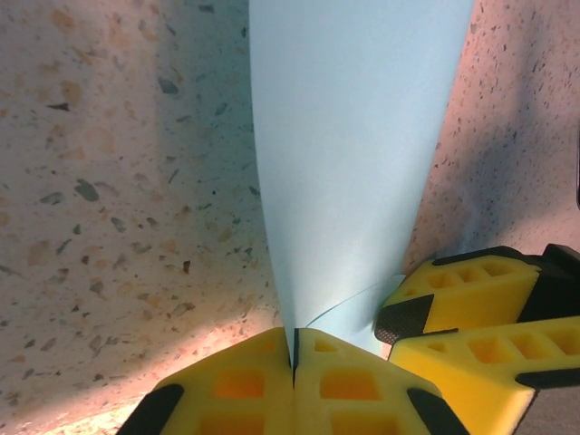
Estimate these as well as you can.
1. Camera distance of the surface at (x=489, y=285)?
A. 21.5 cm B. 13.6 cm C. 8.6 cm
B.
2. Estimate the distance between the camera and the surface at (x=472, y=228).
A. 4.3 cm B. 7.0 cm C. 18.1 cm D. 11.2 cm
C.
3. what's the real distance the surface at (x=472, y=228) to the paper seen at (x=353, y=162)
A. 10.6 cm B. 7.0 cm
A.
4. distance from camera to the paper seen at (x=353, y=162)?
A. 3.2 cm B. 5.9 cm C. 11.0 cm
C.
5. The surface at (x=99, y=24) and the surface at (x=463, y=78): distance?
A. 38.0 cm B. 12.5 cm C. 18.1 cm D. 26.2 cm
B.
